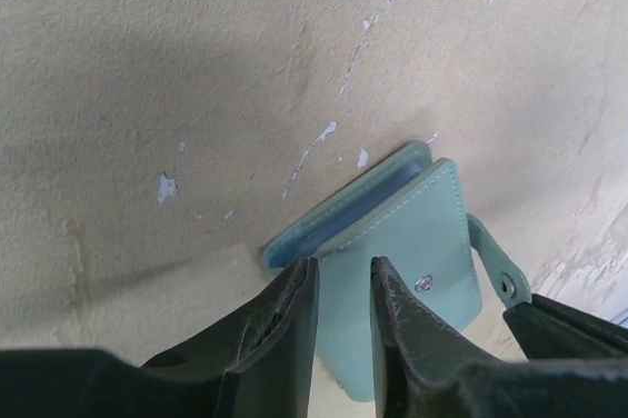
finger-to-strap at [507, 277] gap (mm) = 74
